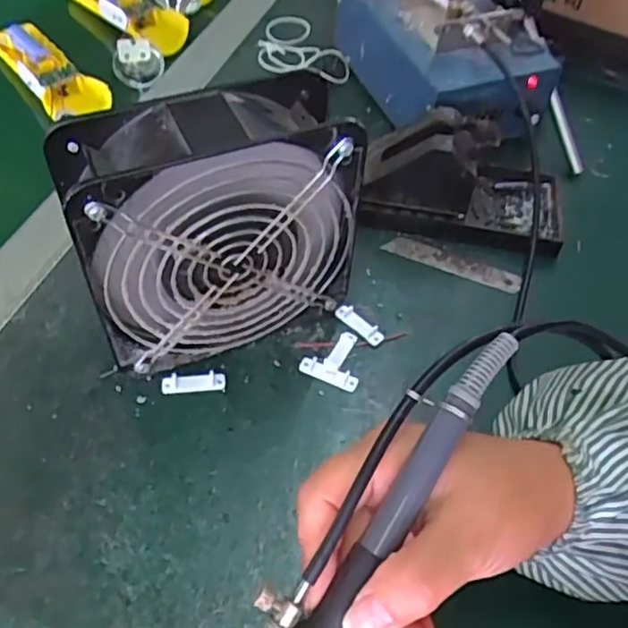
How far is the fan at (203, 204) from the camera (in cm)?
36.3
